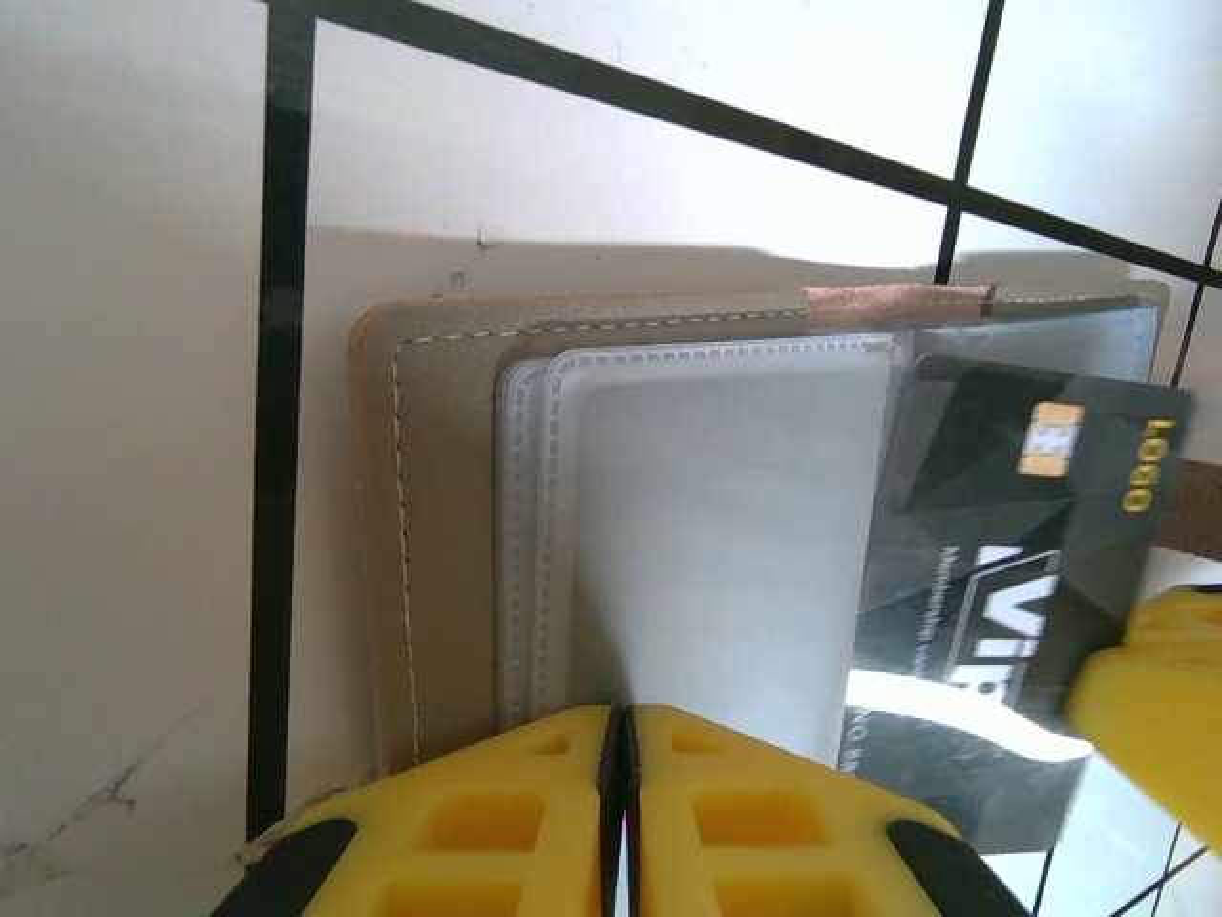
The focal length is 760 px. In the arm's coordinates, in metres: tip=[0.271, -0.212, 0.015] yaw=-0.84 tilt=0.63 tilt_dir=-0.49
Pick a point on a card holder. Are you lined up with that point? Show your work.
Card holder: at (449, 499)
Spot straight below the gripper: (579, 703)
Offset right in the picture ≈ -0.019 m
Offset up in the picture ≈ 0.034 m
Picture right, in the arm's axes = (cos(yaw), sin(yaw)) = (cos(-0.84), sin(-0.84)) = (0.667, -0.745)
Picture up, in the arm's axes = (-sin(yaw), cos(yaw)) = (0.745, 0.667)
Move = offset right * picture right + offset up * picture up = -0.019 * (0.667, -0.745) + 0.034 * (0.745, 0.667) = (0.013, 0.037) m
New position = tip + move = (0.271, -0.212) + (0.013, 0.037) = (0.284, -0.175) m
Distance to move = sqrt(0.013^2 + 0.037^2) = 0.039 m
Lined up (within 0.02 m)? 0.039 >= 0.02, so no
